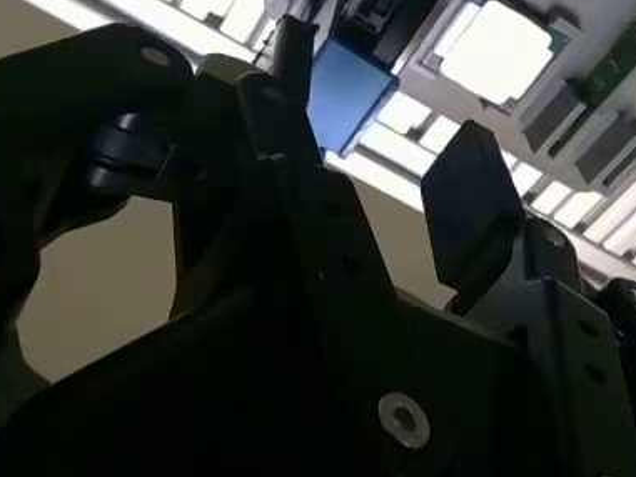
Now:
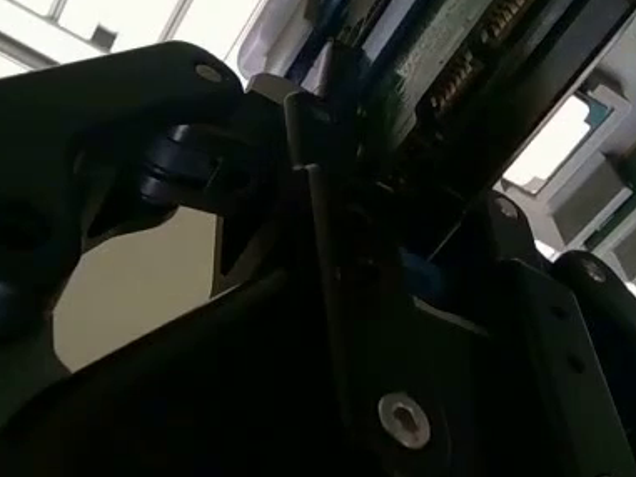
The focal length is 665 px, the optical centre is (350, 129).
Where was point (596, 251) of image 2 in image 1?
[558, 157]
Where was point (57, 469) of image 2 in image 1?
on the gripper
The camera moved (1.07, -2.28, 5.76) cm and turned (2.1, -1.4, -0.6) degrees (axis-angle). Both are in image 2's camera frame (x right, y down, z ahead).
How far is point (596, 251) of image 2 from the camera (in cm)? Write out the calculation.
Match in image 1: (558, 157)
Lens distortion: small
Without the rotation = (558, 157) rotated by (-2.1, 1.4, 0.6) degrees = (576, 184)
Parallax in y = 184 - 251 = -67 px
Pixels from centre = 184 - 129 = 55 px
Depth = (focal length · move down - pixels from centre · move ahead) / parallax = (665 · (-2.28) - 55 · 5.76) / (-67) = (-1516.2 - 316.8) / (-67) = -1833 / (-67) = 27.4 cm
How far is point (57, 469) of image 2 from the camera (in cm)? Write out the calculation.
Match in image 1: it moves with the camera, so can't triangulate
Estimated depth ≈ 5.6 cm
